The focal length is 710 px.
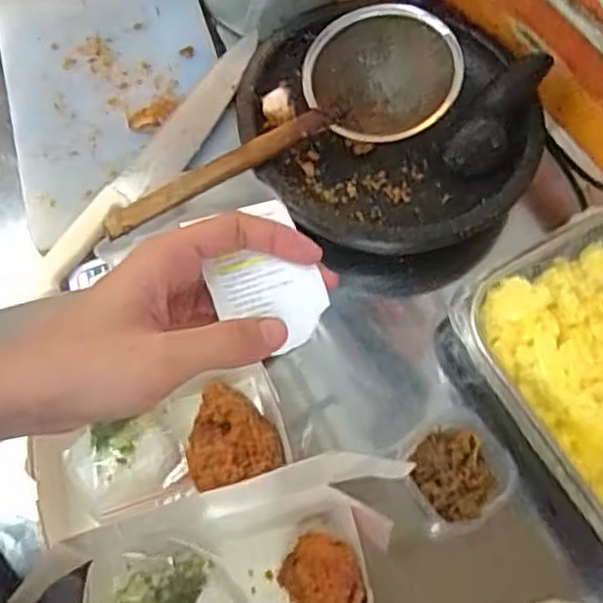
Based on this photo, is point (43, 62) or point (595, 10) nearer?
point (595, 10)

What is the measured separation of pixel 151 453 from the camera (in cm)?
57.8

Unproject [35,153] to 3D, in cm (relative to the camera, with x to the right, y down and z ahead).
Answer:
(-27.4, -15.3, 71.4)

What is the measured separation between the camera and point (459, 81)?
645 millimetres

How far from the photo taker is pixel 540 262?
2.054 feet

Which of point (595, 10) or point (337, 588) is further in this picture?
point (595, 10)

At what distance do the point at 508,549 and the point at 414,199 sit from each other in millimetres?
533

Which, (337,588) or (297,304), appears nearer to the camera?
(297,304)

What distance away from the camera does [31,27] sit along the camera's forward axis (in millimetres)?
777

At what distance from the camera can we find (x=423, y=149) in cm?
69.7

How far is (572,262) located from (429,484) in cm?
22.8

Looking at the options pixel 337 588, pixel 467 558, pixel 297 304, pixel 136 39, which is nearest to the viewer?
pixel 297 304

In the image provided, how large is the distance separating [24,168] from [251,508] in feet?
1.34

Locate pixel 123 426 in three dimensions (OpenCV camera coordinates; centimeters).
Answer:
(-14.1, 9.5, 58.0)

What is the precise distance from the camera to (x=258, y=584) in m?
0.58

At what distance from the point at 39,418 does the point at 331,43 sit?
53.0 cm

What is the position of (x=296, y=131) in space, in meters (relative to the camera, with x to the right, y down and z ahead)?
(-0.005, -0.161, 0.660)

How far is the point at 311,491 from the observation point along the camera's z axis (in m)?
0.56

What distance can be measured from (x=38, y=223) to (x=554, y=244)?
19.06 inches

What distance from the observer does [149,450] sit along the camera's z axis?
0.58 meters

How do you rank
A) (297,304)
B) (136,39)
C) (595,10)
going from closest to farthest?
(297,304), (595,10), (136,39)

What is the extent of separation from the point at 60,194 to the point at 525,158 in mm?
453

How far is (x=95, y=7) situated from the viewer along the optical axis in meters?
0.79
